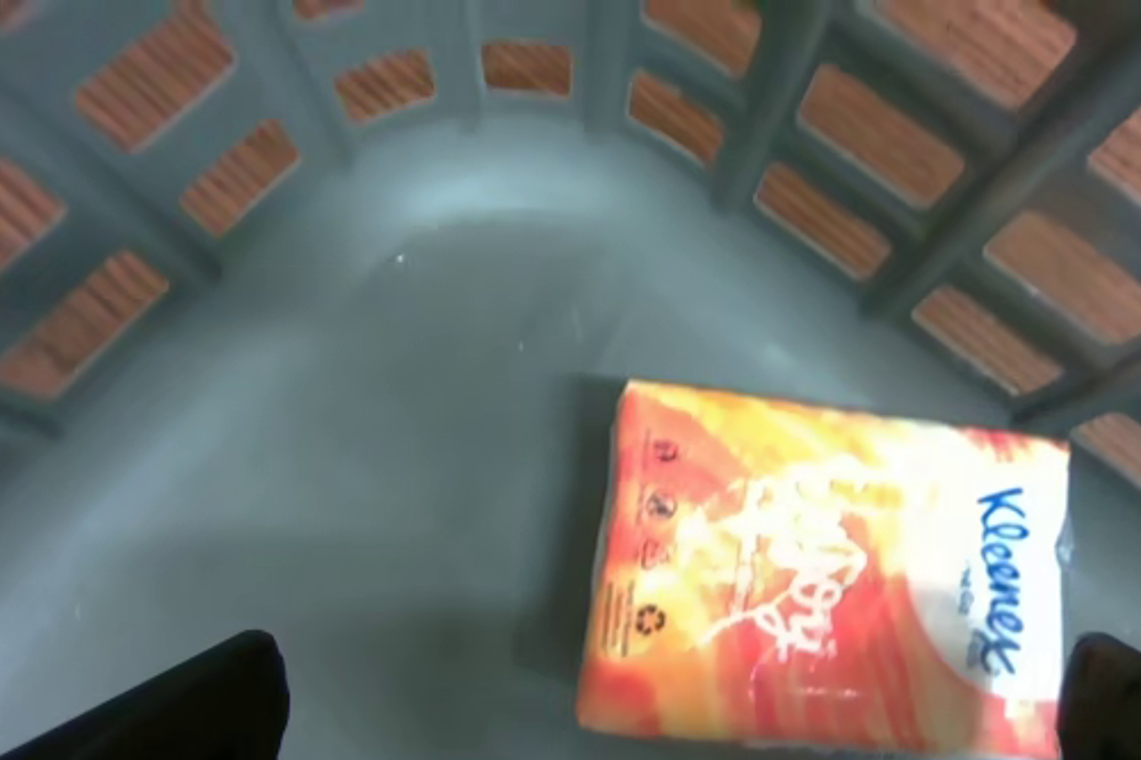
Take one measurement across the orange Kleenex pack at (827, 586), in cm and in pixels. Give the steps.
Real span ≈ 4.6 cm
Endpoints: (816, 744), (841, 412)
Span in the image = √((841 − 816)² + (744 − 412)²) = 333 px
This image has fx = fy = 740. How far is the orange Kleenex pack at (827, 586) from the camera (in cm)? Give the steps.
Distance = focal length × real span / span in the image = 740 × 4.6 / 333 = 10.2 cm
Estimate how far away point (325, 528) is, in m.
0.142
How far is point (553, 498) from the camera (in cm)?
14.6
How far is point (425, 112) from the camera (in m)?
0.144
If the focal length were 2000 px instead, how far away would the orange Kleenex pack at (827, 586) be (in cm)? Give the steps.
Distance = focal length × real span / span in the image = 2000 × 4.6 / 333 = 27.6 cm
